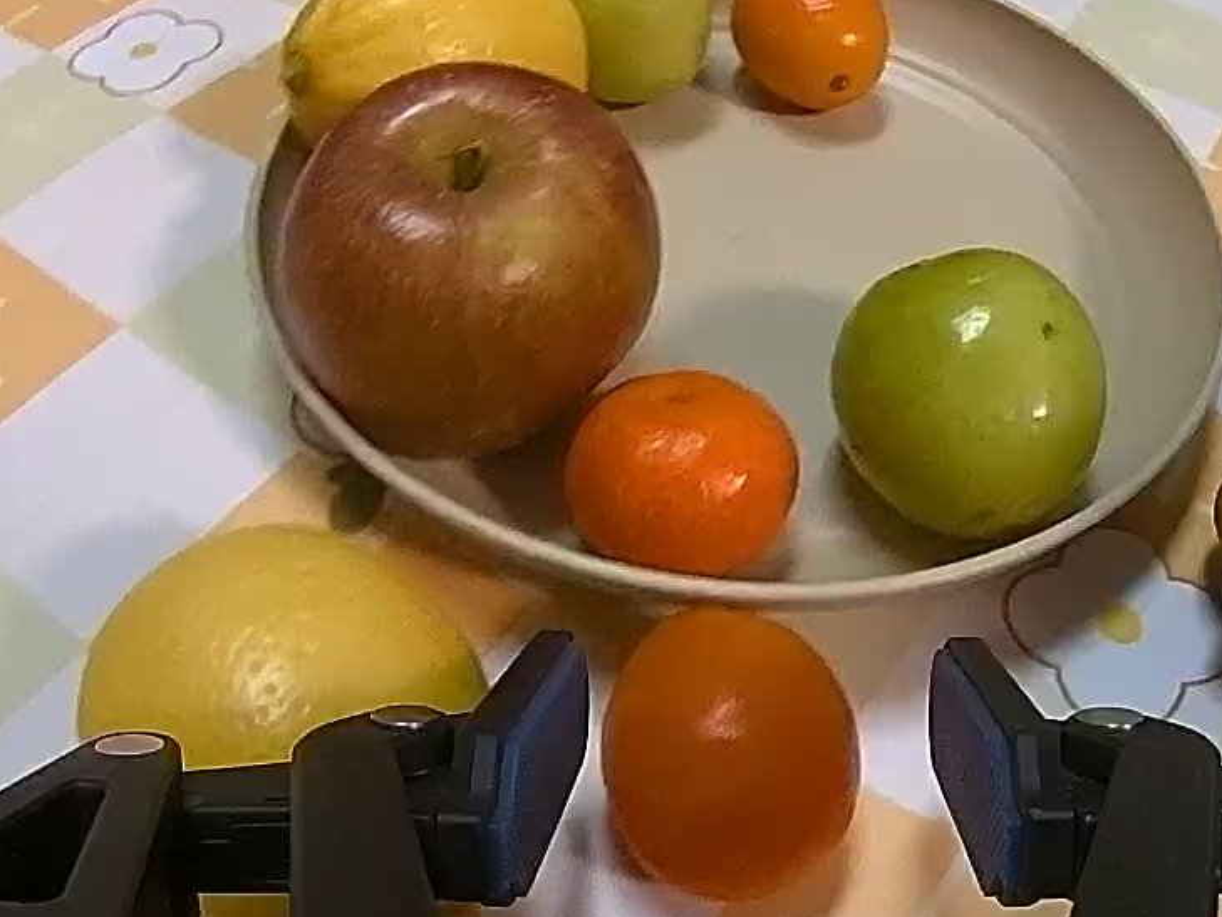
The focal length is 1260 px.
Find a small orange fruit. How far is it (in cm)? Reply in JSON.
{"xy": [812, 32], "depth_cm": 28.3}
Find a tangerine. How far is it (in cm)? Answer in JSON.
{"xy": [681, 470], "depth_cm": 19.0}
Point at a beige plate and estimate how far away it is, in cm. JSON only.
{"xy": [1128, 171], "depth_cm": 27.4}
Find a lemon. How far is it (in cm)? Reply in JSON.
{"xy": [431, 22], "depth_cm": 22.3}
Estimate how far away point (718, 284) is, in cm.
25.7
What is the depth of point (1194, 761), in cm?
9.6
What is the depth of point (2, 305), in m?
0.240
